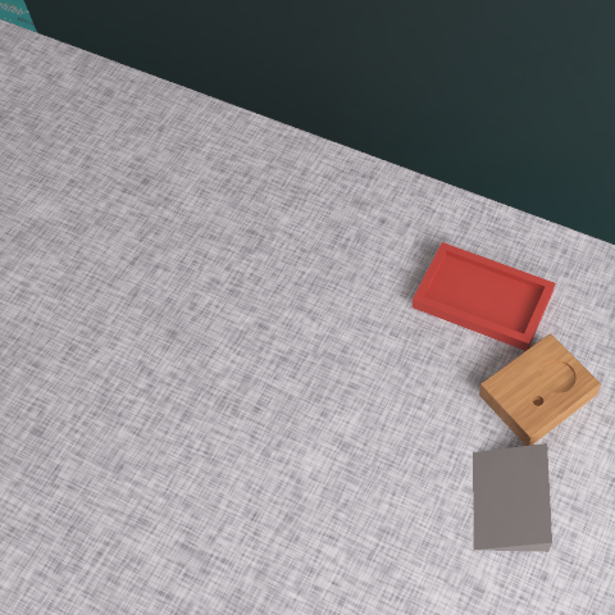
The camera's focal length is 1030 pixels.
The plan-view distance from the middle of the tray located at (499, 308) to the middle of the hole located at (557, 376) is 13.0 centimeters.
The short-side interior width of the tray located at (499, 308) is 6.6 centimeters.
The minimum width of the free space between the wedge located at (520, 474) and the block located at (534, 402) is 0.6 centimeters.
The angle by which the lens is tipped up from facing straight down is 31°.
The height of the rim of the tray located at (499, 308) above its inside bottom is 0.9 centimeters.
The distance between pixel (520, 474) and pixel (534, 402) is 8.1 centimeters.
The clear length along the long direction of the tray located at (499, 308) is 11.8 centimeters.
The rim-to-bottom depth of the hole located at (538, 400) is 0.9 centimeters.
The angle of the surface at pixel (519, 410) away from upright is 90°.
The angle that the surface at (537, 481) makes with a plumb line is 69°.
